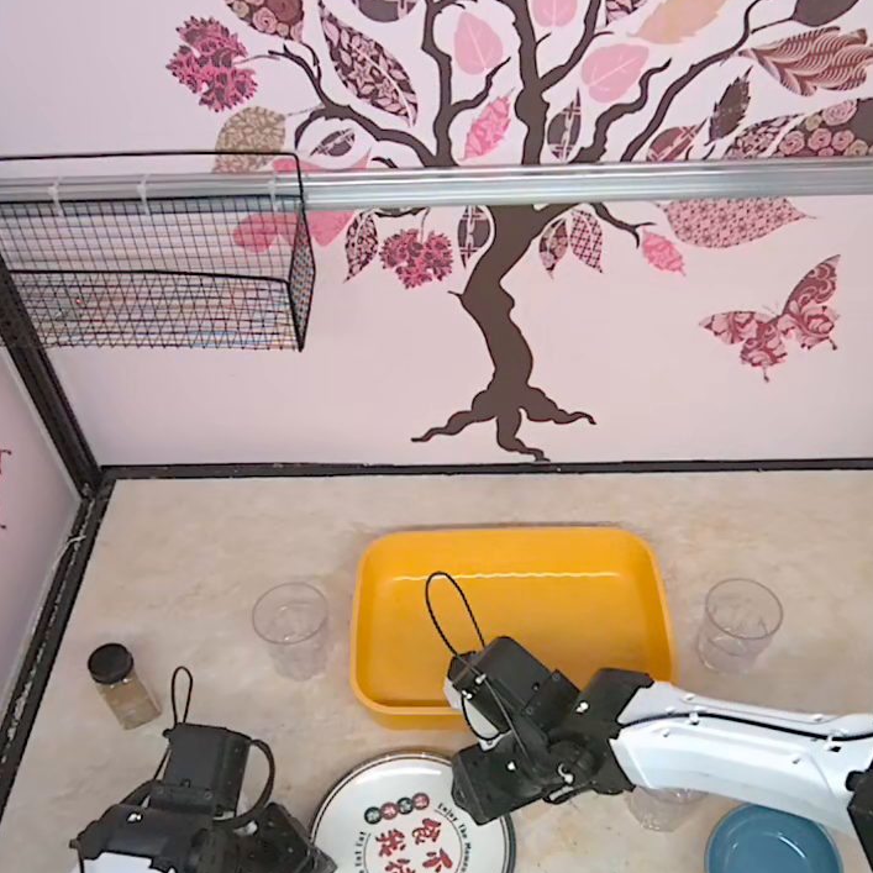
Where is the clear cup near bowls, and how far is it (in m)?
(662, 810), 0.889 m
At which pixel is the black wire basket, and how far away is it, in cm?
(189, 277), 81.2 cm
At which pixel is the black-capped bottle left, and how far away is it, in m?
(129, 700), 0.937 m
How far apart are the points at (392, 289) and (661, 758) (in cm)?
68.9
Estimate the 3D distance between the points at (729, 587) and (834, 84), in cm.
52.0
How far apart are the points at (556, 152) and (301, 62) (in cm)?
26.9
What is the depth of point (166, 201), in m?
0.92
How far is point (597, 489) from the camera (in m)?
1.21
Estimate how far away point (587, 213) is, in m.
1.01
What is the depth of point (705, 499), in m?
1.21
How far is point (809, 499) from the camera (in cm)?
120.8
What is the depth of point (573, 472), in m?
1.25
